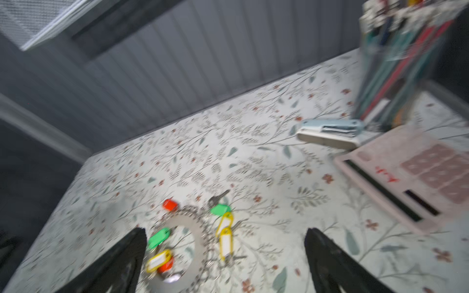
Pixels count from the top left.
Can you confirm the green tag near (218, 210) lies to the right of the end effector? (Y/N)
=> N.
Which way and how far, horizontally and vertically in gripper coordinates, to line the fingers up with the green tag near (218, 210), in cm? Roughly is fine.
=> Left 1 cm / down 18 cm.
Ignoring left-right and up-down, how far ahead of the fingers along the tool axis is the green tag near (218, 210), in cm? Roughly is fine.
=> ~18 cm.
